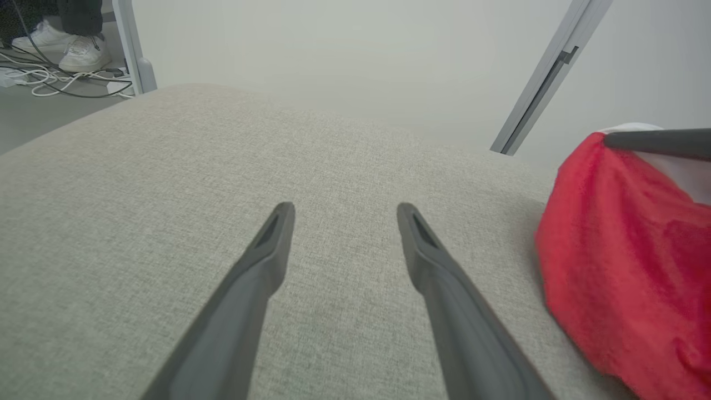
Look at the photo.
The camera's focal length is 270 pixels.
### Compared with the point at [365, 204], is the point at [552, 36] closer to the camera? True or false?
False.

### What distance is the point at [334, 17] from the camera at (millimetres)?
585 millimeters.

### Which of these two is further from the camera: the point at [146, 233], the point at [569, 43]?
The point at [569, 43].

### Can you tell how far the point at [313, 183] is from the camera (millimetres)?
243 millimeters.

